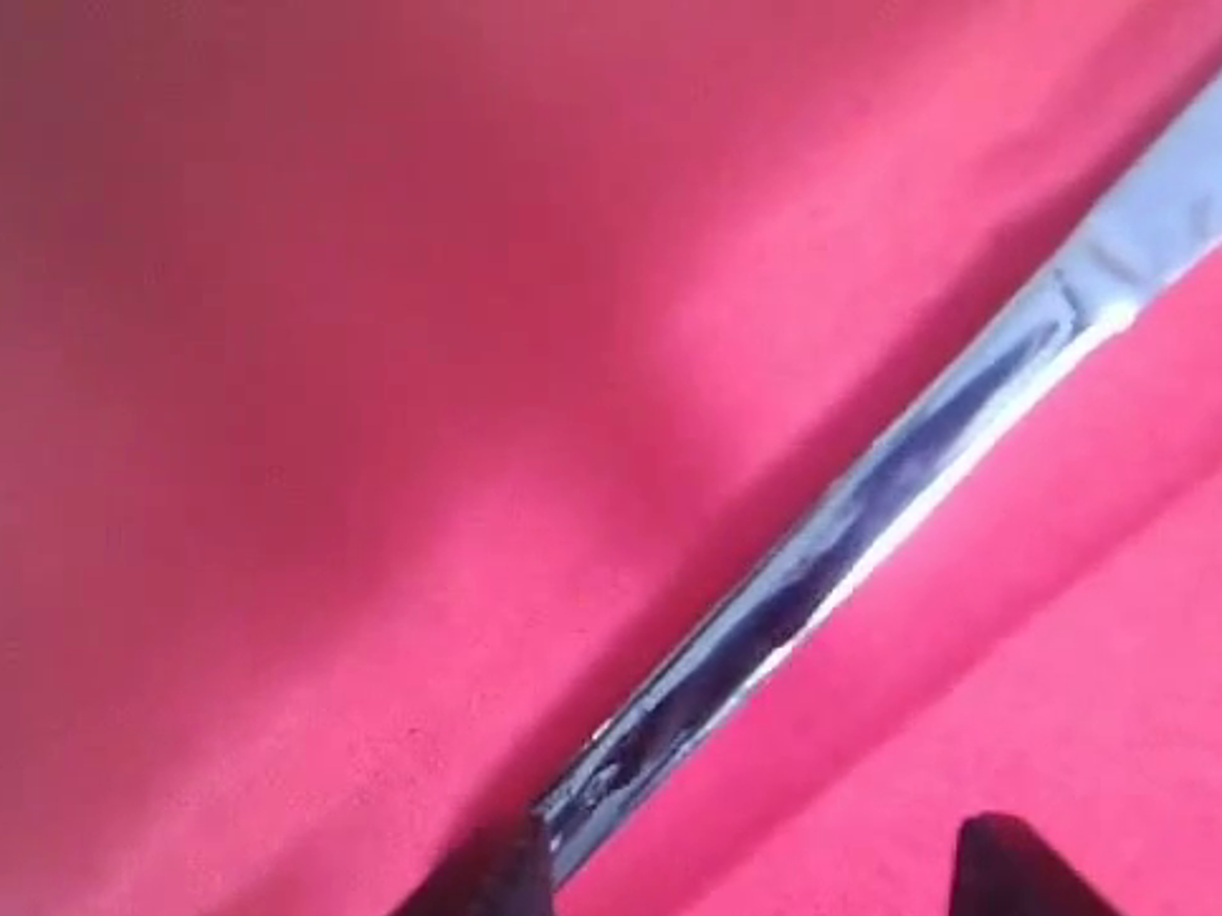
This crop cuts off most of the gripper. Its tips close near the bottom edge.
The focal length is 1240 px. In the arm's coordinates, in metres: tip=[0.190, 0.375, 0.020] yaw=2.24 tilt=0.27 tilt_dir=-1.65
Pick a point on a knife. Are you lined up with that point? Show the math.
Knife: at (904, 484)
Spot straight below the gripper: (803, 802)
Offset right in the picture ≈ 0.010 m
Offset up in the picture ≈ 0.038 m
Picture right, in the arm's axes = (cos(yaw), sin(yaw)) = (cos(2.24), sin(2.24)) = (-0.620, 0.784)
Picture up, in the arm's axes = (-sin(yaw), cos(yaw)) = (-0.784, -0.620)
Move = offset right * picture right + offset up * picture up = 0.010 * (-0.620, 0.784) + 0.038 * (-0.784, -0.620) = (-0.036, -0.016) m
New position = tip + move = (0.190, 0.375) + (-0.036, -0.016) = (0.154, 0.359) m
Length of the move = sqrt((-0.036)^2 + (-0.016)^2) = 0.039 m
Lined up (within 0.02 m)? 0.039 >= 0.02, so no
